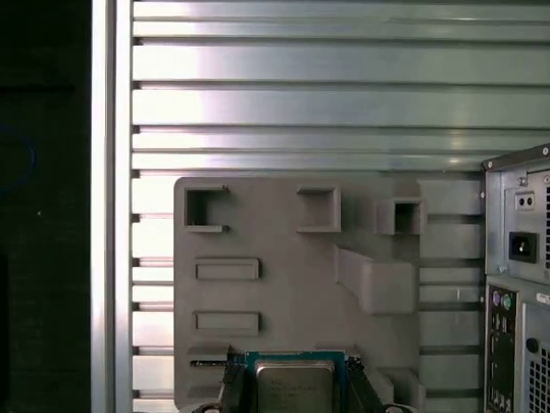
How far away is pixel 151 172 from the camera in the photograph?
365 mm

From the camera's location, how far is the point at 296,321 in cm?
35.3

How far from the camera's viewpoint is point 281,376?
0.145 metres

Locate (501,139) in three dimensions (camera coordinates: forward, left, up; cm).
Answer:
(37.0, -20.7, 6.1)

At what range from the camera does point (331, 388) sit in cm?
14.5

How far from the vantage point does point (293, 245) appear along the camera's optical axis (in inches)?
14.01

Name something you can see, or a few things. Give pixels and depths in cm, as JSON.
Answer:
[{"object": "grey parts tray", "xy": [282, 280], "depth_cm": 35.4}, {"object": "computer case", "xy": [547, 311], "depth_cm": 27.6}, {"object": "slatted metal table", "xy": [302, 95], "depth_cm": 36.8}, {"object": "cpu", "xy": [294, 407], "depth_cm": 14.5}]

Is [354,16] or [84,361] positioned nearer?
[354,16]

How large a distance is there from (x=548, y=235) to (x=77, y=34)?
51.55 inches

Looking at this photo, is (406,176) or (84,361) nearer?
(406,176)

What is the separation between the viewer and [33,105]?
119.5 cm

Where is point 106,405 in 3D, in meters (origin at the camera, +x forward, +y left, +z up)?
(0.354, 0.152, -0.179)

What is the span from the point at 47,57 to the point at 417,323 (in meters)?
1.281

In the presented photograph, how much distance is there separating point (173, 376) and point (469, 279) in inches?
11.07

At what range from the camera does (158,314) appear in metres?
0.359

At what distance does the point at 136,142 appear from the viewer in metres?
0.364

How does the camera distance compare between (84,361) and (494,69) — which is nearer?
(494,69)

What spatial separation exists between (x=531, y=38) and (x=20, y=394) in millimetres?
1456
